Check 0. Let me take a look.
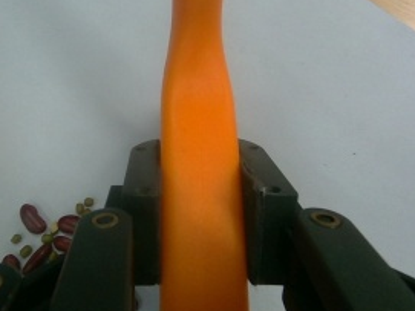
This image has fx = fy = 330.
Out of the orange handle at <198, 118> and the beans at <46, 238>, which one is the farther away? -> The beans
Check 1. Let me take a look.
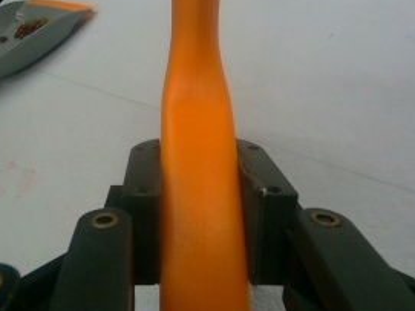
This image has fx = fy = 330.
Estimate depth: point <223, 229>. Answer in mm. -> About 83 millimetres
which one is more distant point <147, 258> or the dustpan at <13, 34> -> The dustpan at <13, 34>
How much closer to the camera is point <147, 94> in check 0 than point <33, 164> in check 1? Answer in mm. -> 76 millimetres
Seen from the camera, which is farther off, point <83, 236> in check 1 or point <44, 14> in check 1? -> Point <44, 14> in check 1
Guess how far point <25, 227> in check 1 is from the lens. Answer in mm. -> About 220 millimetres
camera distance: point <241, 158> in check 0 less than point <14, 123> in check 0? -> Yes
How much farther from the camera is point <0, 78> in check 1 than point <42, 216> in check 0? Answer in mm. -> 208 millimetres
